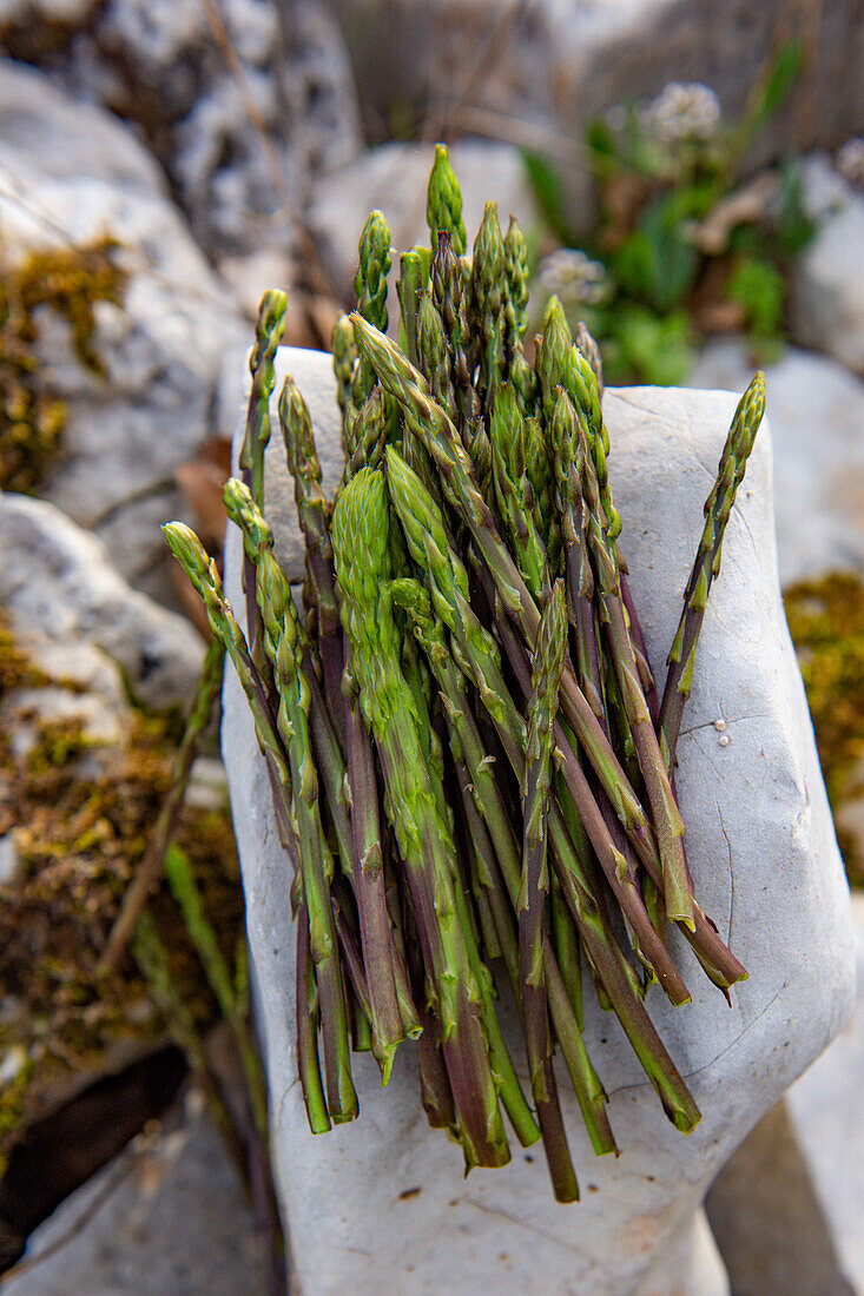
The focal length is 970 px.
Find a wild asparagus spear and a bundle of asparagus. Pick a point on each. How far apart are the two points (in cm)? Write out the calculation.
Wild asparagus spear: pixel (415, 811), depth ≈ 17.2 cm
Bundle of asparagus: pixel (468, 699), depth ≈ 18.0 cm
Difference in the image plane ≈ 2.2 cm
Depth difference = 18.0 - 17.2 = 0.8 cm
Total distance = sqrt(difference in the image plane^2 + depth difference^2) = sqrt(2.2^2 + 0.8^2) = 2.3 cm
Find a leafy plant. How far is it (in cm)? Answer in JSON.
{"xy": [681, 227], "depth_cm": 36.5}
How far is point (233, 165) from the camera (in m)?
0.340
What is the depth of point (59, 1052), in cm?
23.2
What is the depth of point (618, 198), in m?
0.371
